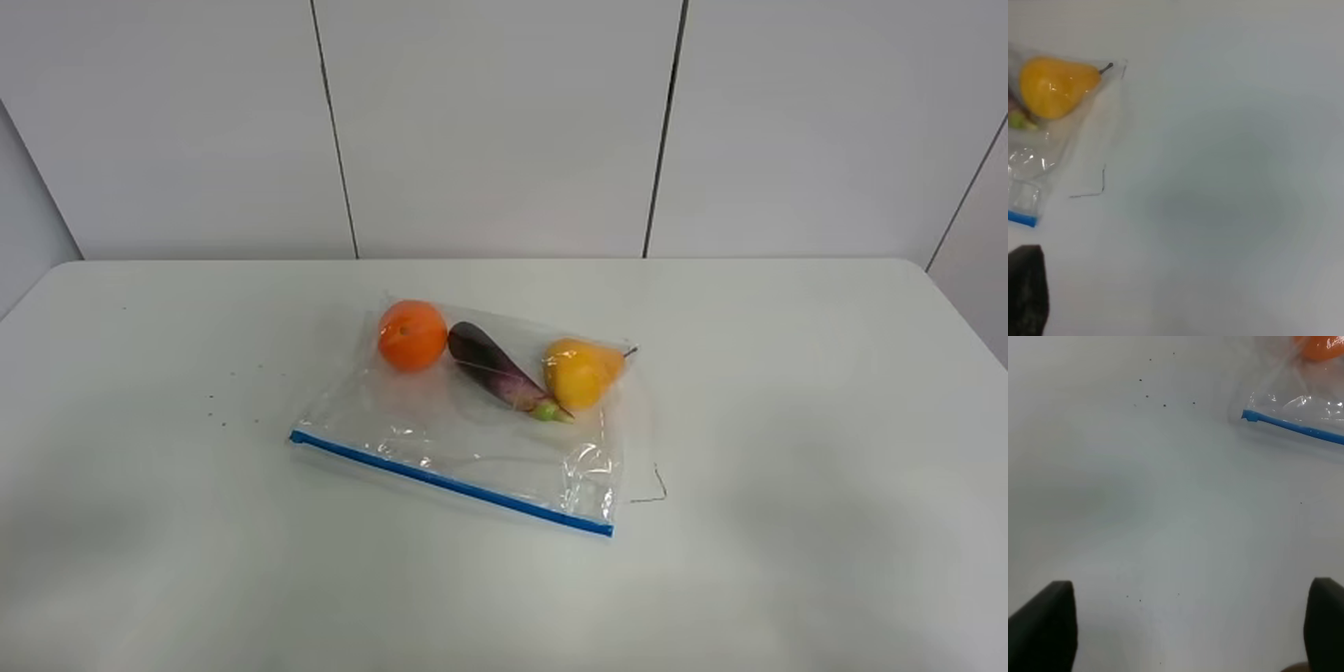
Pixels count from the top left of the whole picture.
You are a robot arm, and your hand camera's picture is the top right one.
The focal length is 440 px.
[INFO] range to the yellow fruit at (1054, 84) from gripper tips (mm): 431
